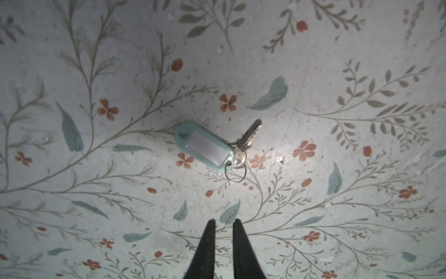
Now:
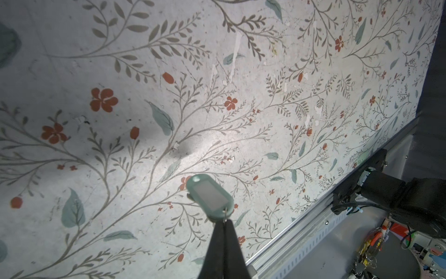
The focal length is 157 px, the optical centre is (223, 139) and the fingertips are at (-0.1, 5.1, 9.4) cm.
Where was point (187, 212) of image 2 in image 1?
[294, 257]
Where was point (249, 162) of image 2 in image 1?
[379, 249]
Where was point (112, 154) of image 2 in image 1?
[279, 190]
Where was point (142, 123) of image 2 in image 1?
[317, 178]
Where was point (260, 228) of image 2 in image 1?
out of view
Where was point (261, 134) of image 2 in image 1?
[414, 233]
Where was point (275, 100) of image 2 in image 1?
out of view
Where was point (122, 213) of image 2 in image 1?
[254, 231]
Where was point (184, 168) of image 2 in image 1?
[319, 225]
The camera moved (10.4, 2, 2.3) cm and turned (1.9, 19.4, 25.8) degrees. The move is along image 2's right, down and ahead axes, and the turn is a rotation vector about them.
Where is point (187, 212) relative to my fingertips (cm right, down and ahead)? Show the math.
In image 1: (294, 257)
Lens distortion: small
Corrected for the turn = (294, 257) rotated by (-1.9, -19.4, -25.8) degrees = (278, 222)
Parallax in x = 278 - 187 = 91 px
Pixels from centre = 278 - 223 = 55 px
Depth = (focal length × move right - pixels from centre × move ahead) / parallax = (157 × 10.4 - 55 × 2.3) / 91 = (1632.8 - 126.5) / 91 = 1506.3 / 91 = 16.6 cm
Right of the camera ≈ -3.8 cm
Down from the camera ≈ 7.2 cm
Offset = (right, down, depth) - fingertips = (-3.8, 7.2, 16.6) - (-0.1, 5.1, 9.4) = (-3.7, 2.1, 7.2) cm
Between the fingers? no
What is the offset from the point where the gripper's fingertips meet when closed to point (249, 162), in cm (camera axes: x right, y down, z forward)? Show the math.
In image 1: (379, 249)
Lens distortion: small
Corrected for the turn = (379, 249) rotated by (-1.9, -19.4, -25.8) degrees = (323, 177)
Parallax in x = 323 - 249 = 74 px
Pixels from centre = 323 - 223 = 100 px
Depth = (focal length × move right - pixels from centre × move ahead) / parallax = (157 × 10.4 - 100 × 2.3) / 74 = (1632.8 - 230) / 74 = 1402.8 / 74 = 19.0 cm
Right of the camera ≈ 3.1 cm
Down from the camera ≈ 2.5 cm
Offset = (right, down, depth) - fingertips = (3.1, 2.5, 19.0) - (-0.1, 5.1, 9.4) = (3.2, -2.6, 9.6) cm
Between the fingers? no
